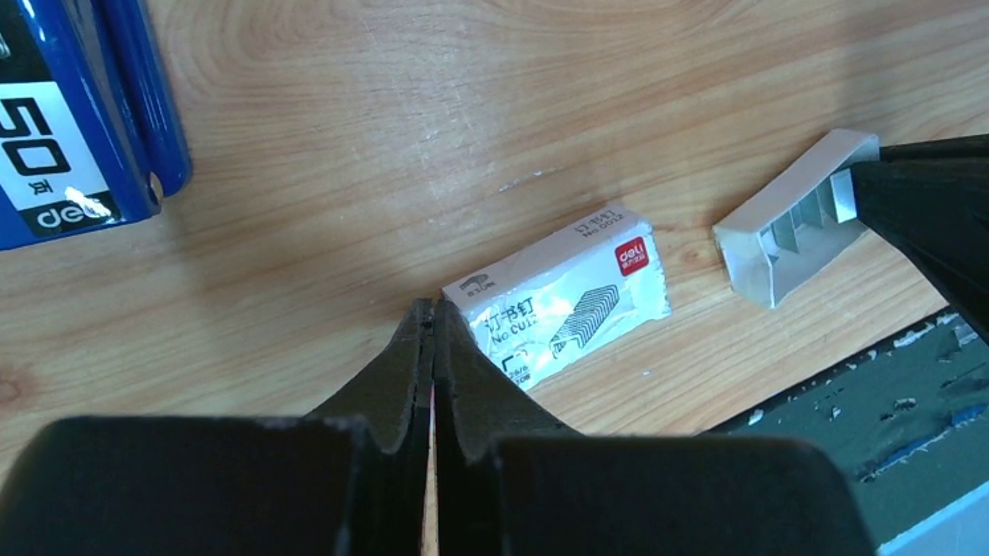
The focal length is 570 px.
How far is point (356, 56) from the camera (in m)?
0.13
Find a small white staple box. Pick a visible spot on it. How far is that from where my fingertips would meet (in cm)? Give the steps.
Where the fingertips would meet: at (432, 310), depth ≈ 14.9 cm
Small white staple box: at (558, 298), depth ≈ 14.3 cm
Ahead = object depth - fingertip depth = 14.3 - 14.9 = -0.6 cm
Right of the fingertips ≈ 3.1 cm
Down from the fingertips ≈ -0.4 cm
Total distance = √(ahead² + right² + down²) = √((-0.6)² + 3.1² + (-0.4)²) = 3.2 cm
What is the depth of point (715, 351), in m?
0.20
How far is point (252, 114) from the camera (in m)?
0.12
